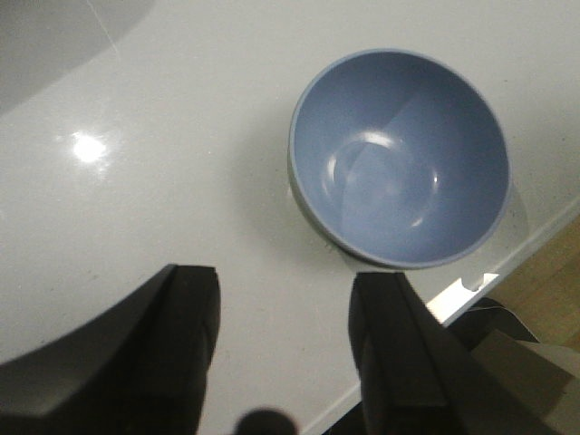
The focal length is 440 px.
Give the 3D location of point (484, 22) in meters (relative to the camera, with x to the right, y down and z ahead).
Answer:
(0.156, -0.141, 0.361)

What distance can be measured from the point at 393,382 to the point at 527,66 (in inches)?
13.76

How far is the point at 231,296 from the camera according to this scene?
30.7 cm

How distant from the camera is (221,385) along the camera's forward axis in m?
0.293

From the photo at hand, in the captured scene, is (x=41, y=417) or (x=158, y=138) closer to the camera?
(x=41, y=417)

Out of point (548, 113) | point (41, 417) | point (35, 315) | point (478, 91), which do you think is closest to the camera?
point (41, 417)

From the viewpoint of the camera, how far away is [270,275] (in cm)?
31.1

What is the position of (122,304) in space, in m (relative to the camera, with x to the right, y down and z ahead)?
(-0.034, 0.022, 0.092)

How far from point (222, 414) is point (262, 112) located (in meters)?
0.213

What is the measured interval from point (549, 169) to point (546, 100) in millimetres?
56

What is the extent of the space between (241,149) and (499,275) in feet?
0.675

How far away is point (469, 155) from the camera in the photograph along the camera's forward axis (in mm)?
289

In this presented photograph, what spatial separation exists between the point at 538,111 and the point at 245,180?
0.231m

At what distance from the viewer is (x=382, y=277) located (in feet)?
0.354

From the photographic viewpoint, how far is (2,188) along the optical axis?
0.324 m

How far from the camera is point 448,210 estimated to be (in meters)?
0.294

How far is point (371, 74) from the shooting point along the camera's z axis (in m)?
0.286

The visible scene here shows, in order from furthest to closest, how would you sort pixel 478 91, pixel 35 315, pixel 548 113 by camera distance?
pixel 548 113 > pixel 35 315 > pixel 478 91

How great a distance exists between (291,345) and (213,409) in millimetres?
64

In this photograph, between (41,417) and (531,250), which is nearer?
(41,417)

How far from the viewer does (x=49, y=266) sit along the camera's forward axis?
1.018 ft

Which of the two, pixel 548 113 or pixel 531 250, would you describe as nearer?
pixel 531 250

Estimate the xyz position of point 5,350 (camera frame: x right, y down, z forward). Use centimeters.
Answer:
(-18.9, 10.1, 29.7)
